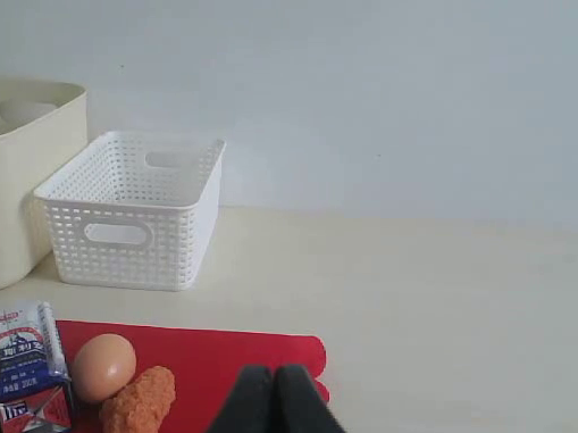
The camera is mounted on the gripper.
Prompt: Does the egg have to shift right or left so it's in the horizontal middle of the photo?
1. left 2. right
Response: 2

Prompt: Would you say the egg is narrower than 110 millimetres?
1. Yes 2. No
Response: 1

